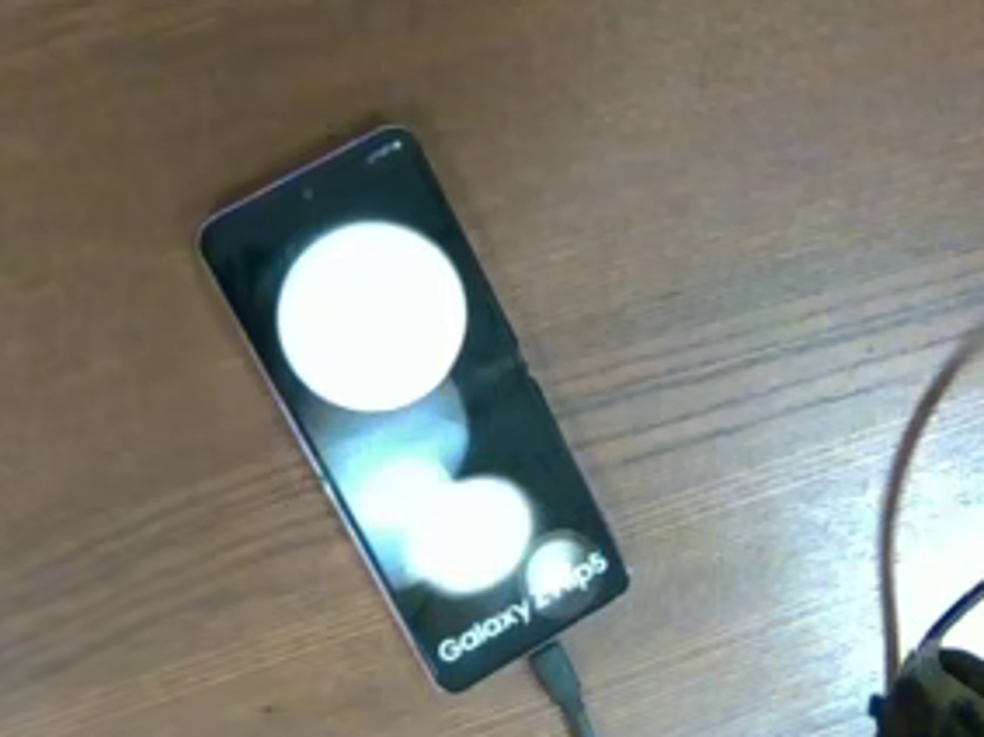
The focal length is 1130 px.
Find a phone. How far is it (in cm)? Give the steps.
Position in the image: (339, 258)
Edge pixels: (296, 170), (537, 640)
Size in pixels = √((537 - 296)² + (640 - 170)²) = 528 px
Real size ≈ 16.2 cm
Distance from the camera = focal length × real size / size in pixels = 1130 × 16.2 / 528 = 34.7 cm
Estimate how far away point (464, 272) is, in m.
0.338
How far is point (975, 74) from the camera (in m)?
0.371
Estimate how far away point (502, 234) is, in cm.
34.6
